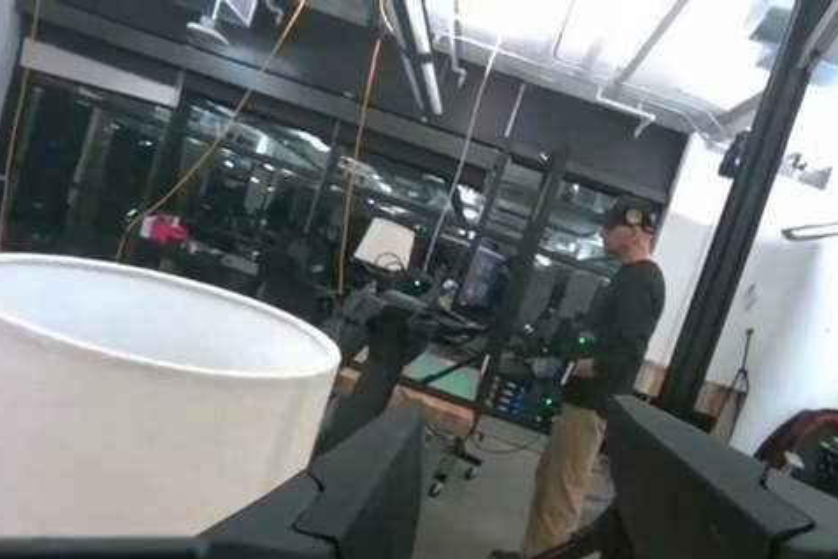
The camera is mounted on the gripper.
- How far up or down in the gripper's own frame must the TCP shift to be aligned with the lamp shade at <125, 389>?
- down 1.2 in
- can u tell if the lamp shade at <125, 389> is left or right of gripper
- left
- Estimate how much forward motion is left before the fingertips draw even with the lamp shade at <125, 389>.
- 3.0 in
